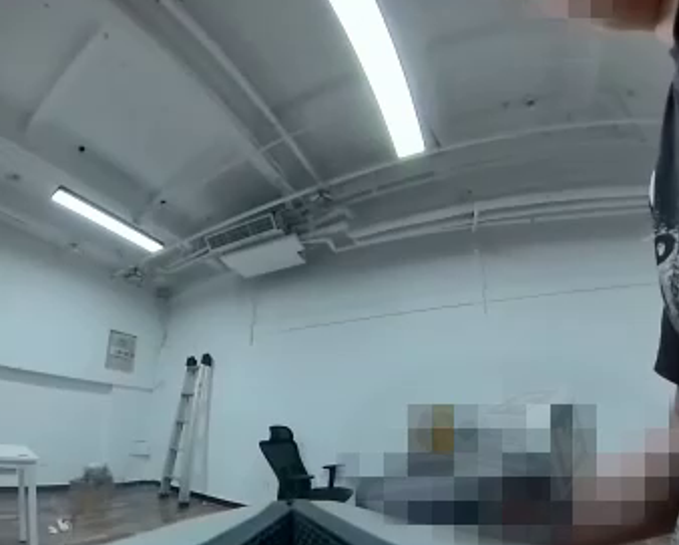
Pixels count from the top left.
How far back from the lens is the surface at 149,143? 261.8 centimeters.
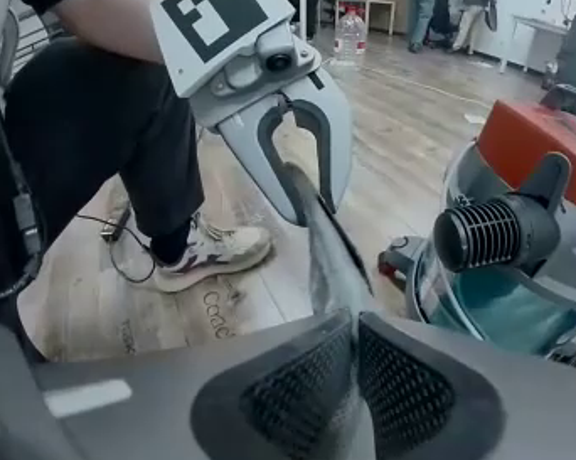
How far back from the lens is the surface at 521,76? 203.4 centimeters.
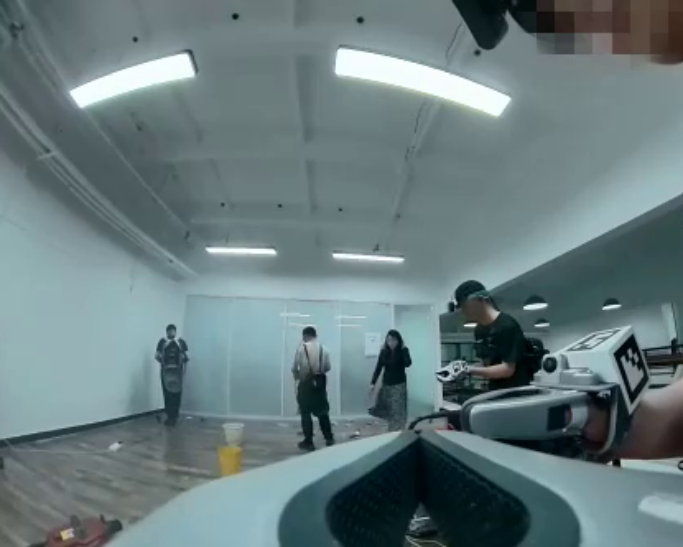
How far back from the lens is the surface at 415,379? 487.6 centimeters.
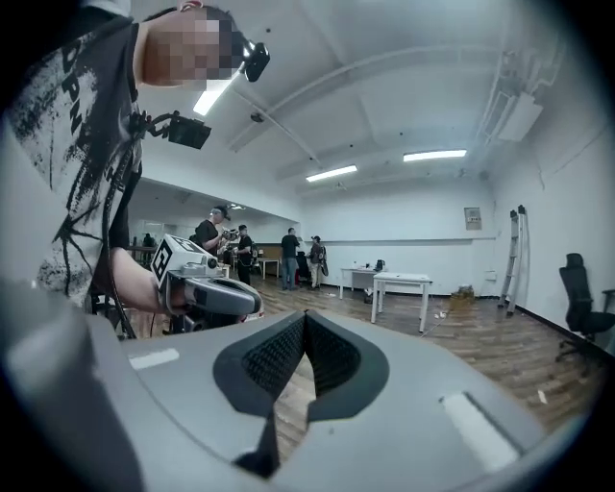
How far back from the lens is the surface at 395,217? 365.3 centimeters.
